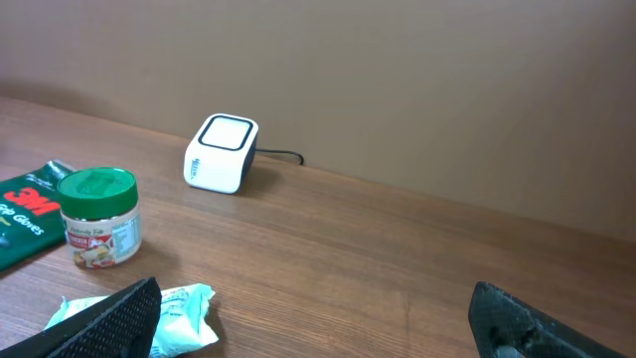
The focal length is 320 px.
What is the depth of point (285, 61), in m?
0.572
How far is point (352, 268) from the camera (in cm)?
39.1
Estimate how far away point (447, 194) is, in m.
0.618
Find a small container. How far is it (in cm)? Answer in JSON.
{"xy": [97, 197], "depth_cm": 29.2}
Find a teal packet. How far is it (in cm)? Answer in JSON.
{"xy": [32, 229], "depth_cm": 33.4}
